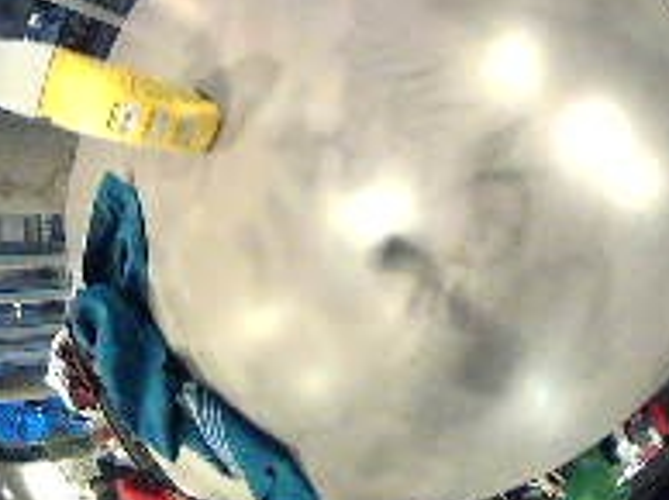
The range from the camera to point (136, 229) is 0.278 meters.
Of point (567, 118) and point (315, 267), the one with the larger depth is point (315, 267).
As far as I can tell, point (432, 94) is 0.120 meters from the camera.
The distance of point (432, 94) from point (191, 205) is about 0.227 meters.
Point (201, 201) appears at a camera distance of 0.221 meters.
In this image, point (132, 332) is behind point (191, 205) by roughly 0.040 meters.
